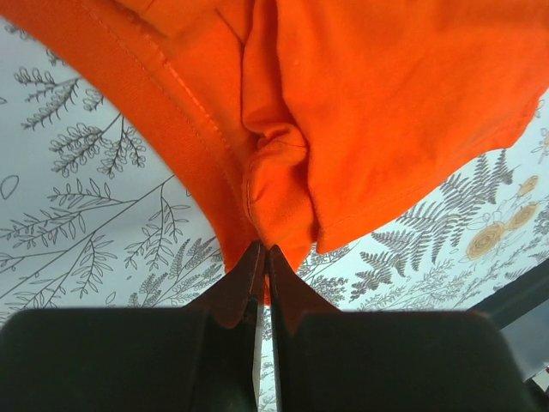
* **proximity winner pixel [36, 30] vs pixel [515, 152]:** Pixel [36, 30].
* **pixel [267, 220] depth (from camera):** 0.155m.
* **camera range to pixel [445, 58]:** 0.149m.
* **distance camera to pixel [295, 284]:** 0.095m.
* **sensor-to-pixel [368, 42] distance:** 0.139m.
* **pixel [411, 323] depth estimate:** 0.033m.
